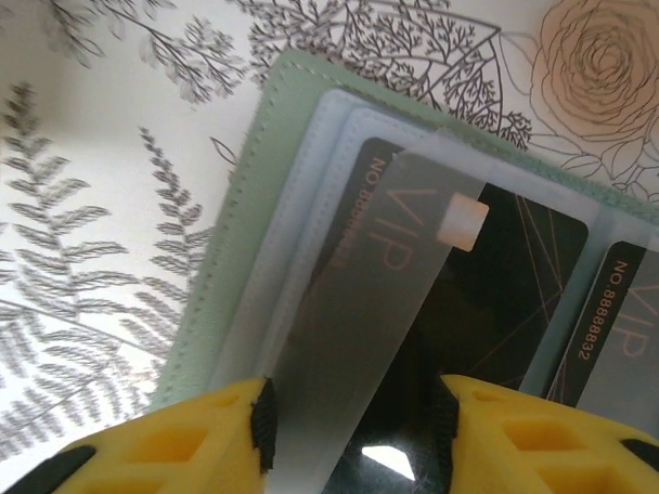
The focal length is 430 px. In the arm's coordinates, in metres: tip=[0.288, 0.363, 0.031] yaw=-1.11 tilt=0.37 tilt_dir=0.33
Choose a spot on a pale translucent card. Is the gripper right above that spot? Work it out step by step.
Pale translucent card: pixel (359, 301)
Spot straight below the gripper: (354, 390)
Gap right in the picture: about 0.001 m
Gap up in the picture: about 0.021 m
Picture right, in the arm's axes = (cos(yaw), sin(yaw)) = (cos(-1.11), sin(-1.11)) = (0.445, -0.896)
Picture up, in the arm's axes = (-sin(yaw), cos(yaw)) = (0.896, 0.445)
Move = gap right * picture right + gap up * picture up = 0.001 * (0.445, -0.896) + 0.021 * (0.896, 0.445) = (0.019, 0.008) m
Target = tip + move = (0.288, 0.363) + (0.019, 0.008) = (0.307, 0.371) m
Distance to move = sqrt(0.019^2 + 0.008^2) = 0.021 m
Lined up (within 0.02 m)? 0.021 >= 0.02, so no
